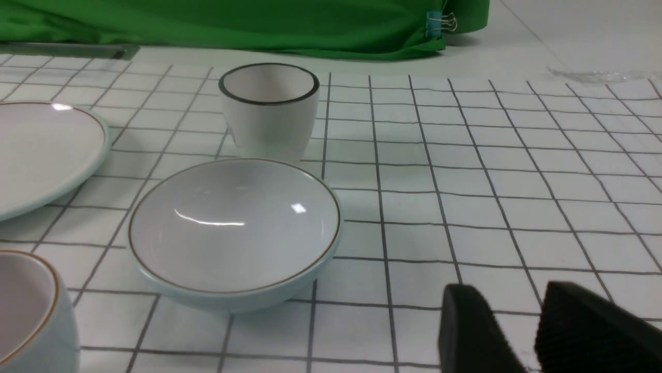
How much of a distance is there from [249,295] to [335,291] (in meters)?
0.078

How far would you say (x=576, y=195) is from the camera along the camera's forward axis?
0.403 meters

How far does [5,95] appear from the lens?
48.5 centimetres

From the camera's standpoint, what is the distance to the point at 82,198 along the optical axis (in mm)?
364

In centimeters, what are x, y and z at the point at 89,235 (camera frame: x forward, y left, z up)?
(33.2, 17.7, -2.9)

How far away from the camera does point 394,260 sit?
0.329 metres

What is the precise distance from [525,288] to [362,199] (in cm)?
13.9

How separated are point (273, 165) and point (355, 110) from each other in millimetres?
196

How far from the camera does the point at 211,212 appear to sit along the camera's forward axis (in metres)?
0.340

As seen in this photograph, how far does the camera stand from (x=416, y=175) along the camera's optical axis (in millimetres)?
416

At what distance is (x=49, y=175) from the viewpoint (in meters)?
0.373

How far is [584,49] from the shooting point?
689 millimetres

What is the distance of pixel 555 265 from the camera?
1.097 ft

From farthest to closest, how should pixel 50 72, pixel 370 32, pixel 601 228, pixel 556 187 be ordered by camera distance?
pixel 370 32 > pixel 50 72 > pixel 556 187 > pixel 601 228

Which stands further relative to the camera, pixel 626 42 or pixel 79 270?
pixel 626 42

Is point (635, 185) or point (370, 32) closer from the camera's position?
point (635, 185)

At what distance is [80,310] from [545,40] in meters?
0.704

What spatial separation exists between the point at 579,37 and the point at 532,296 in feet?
1.892

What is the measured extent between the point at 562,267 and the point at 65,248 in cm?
34.5

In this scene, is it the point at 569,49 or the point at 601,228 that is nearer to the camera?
the point at 601,228

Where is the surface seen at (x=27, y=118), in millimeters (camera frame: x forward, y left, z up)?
(427, 284, 69)

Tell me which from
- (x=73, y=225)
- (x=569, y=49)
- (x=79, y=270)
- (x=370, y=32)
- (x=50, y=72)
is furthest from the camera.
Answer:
(x=569, y=49)

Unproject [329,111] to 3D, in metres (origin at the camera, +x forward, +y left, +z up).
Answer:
(0.502, 0.012, 0.090)
